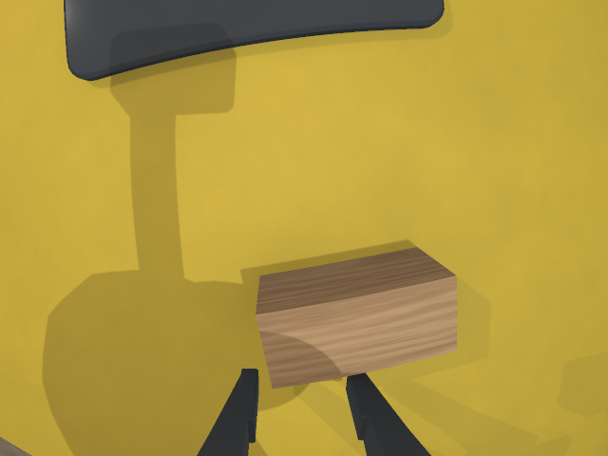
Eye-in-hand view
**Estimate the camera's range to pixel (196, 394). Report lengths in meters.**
Around 0.169 meters.

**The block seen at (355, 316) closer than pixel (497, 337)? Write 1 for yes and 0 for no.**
1

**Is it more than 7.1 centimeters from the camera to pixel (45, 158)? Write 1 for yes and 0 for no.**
1

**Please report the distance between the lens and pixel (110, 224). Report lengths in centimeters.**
Around 14.9 centimeters.

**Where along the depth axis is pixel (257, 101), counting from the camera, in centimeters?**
Around 14.4 centimeters.

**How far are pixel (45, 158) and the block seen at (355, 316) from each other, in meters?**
Around 0.146 meters.

